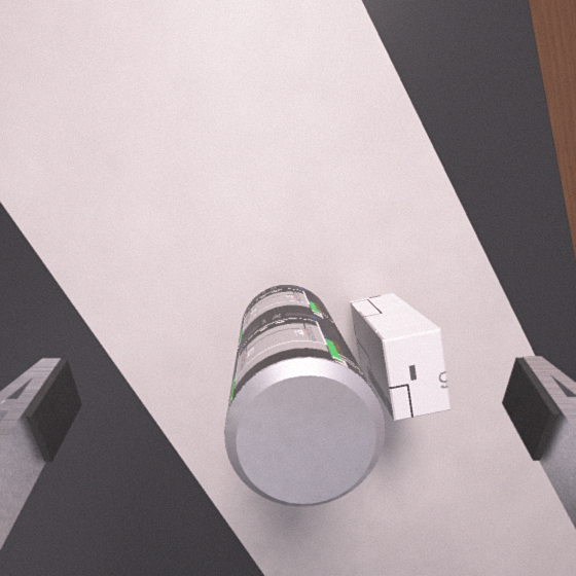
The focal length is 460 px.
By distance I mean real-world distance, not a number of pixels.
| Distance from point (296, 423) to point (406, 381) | 0.08 m |
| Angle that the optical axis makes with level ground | 78° |
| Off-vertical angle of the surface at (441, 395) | 89° |
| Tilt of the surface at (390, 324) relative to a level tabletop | 90° |
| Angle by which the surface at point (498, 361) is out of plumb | 90° |
